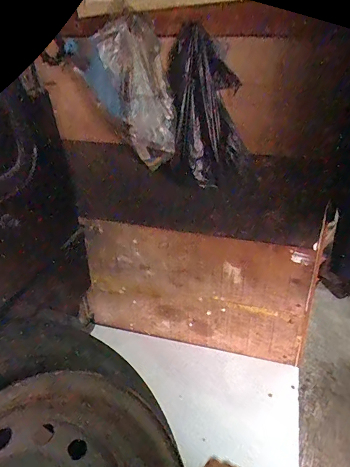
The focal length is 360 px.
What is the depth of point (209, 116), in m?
0.593
